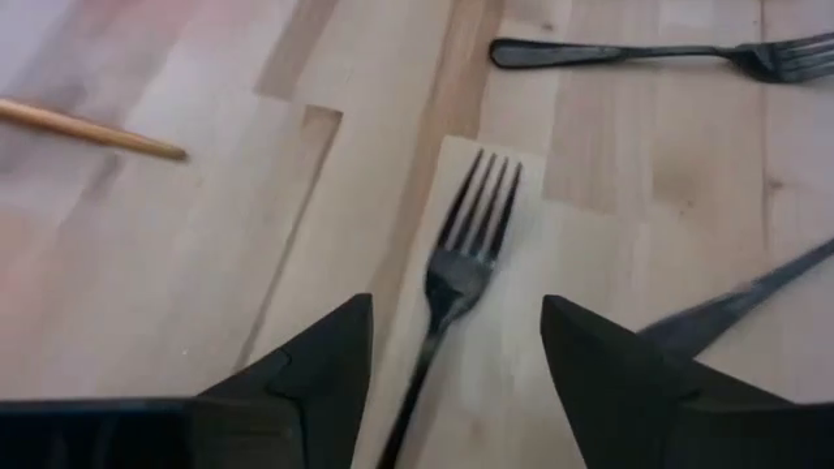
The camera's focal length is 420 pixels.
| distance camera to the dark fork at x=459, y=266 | 15 centimeters |
